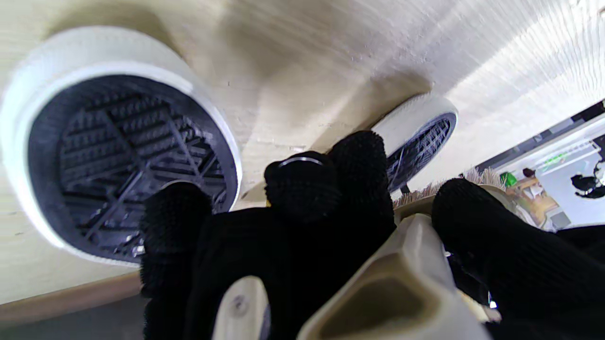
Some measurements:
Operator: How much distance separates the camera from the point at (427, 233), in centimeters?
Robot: ~7.3 centimeters
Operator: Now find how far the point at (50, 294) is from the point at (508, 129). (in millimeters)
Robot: ~834 millimeters
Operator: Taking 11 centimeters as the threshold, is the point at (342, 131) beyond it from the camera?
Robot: yes
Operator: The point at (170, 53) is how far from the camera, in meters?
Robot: ~0.098 meters
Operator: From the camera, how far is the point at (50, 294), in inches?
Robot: ~14.4 inches
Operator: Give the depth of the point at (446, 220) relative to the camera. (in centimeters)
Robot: ~7.7 centimeters
